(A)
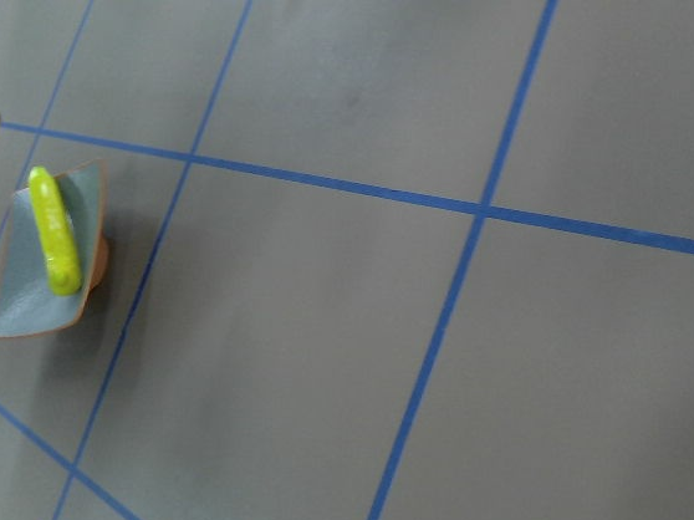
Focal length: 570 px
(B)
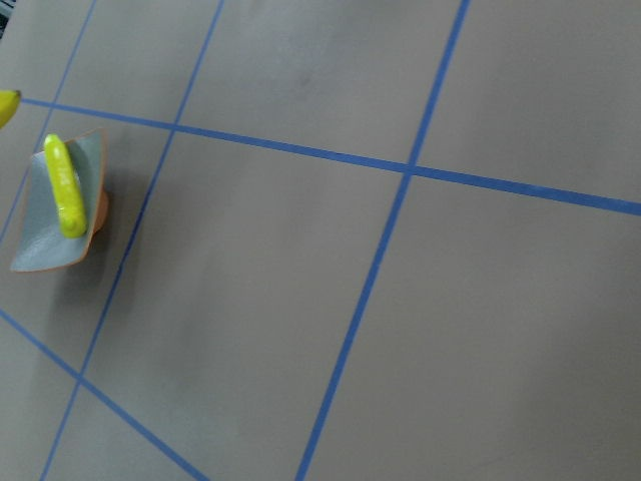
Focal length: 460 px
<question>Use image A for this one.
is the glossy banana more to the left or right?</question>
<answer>left</answer>
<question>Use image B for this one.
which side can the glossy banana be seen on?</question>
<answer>left</answer>
